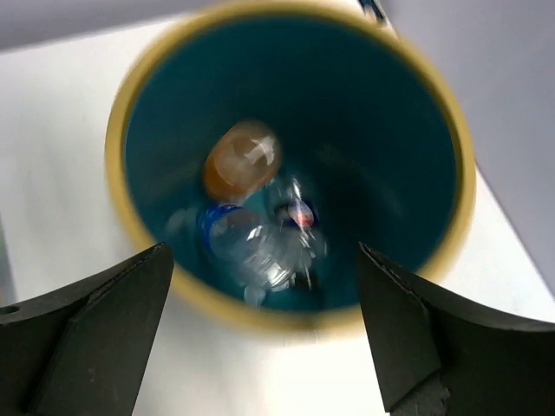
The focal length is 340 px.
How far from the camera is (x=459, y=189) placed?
0.234m

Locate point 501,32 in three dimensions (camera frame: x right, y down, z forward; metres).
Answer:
(0.305, -0.246, 0.457)

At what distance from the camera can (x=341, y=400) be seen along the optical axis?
16.98 inches

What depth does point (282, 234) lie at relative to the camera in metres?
0.421

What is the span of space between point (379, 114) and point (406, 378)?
268mm

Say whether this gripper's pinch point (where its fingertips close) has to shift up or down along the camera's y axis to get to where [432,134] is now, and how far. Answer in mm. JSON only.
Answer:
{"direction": "up", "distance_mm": 78}

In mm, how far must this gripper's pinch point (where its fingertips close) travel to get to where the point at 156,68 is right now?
166

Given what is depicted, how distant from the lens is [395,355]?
3.92 inches

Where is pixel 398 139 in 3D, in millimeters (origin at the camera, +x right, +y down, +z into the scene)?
(109, -66, 306)

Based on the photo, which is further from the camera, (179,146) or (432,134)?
(179,146)

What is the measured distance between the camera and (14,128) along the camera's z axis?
485mm

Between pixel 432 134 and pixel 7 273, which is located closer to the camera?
pixel 432 134

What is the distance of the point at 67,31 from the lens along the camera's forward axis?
56.5 cm

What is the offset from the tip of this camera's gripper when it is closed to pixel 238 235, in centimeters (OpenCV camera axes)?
(-3.9, 0.9, 24.9)

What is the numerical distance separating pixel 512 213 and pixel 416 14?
1.211 ft

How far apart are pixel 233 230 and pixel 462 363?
34.7cm

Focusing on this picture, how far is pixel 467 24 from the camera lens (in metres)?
0.498

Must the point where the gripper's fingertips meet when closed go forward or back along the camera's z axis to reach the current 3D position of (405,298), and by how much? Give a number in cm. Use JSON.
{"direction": "back", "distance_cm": 5.8}

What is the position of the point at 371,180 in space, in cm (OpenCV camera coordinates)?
(10.0, -3.5, 36.2)

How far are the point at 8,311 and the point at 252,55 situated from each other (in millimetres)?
271

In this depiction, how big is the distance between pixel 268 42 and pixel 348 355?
15.19 inches

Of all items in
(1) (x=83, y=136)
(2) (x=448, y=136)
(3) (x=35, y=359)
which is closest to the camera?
(3) (x=35, y=359)

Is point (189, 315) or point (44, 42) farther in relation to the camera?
point (44, 42)

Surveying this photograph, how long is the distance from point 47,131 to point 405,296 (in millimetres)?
562

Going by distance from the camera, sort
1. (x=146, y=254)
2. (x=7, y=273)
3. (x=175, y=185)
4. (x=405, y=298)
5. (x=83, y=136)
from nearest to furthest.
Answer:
(x=405, y=298) < (x=146, y=254) < (x=175, y=185) < (x=7, y=273) < (x=83, y=136)

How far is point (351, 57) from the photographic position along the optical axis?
11.36 inches

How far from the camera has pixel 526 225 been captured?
51.1cm
